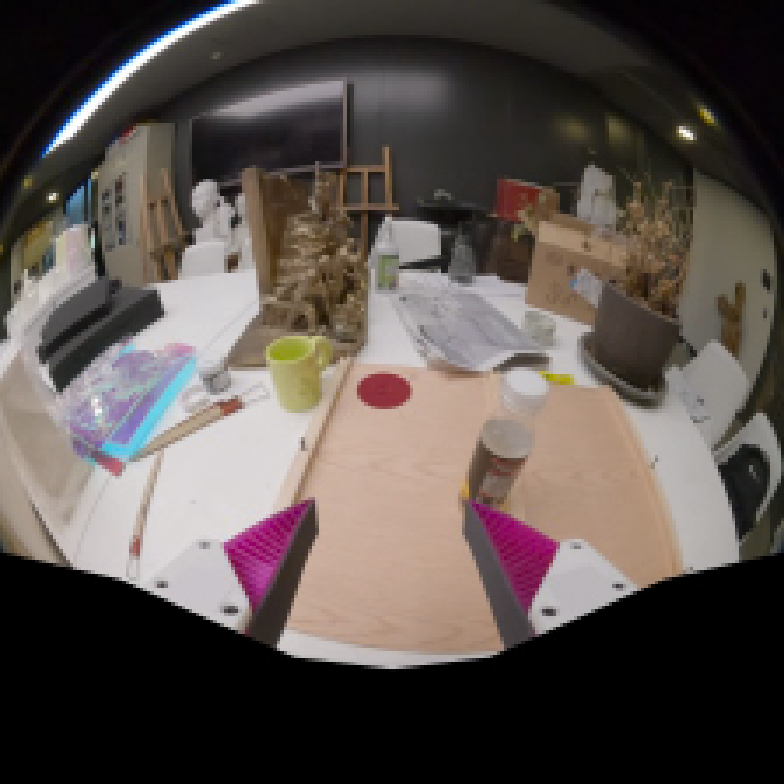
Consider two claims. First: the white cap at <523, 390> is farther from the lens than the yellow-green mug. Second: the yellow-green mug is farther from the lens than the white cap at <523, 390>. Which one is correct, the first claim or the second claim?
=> The second claim.
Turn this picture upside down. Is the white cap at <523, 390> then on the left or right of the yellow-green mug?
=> Left.
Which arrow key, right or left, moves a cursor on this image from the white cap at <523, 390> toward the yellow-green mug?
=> Left.
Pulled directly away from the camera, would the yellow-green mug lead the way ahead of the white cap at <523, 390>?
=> Yes.
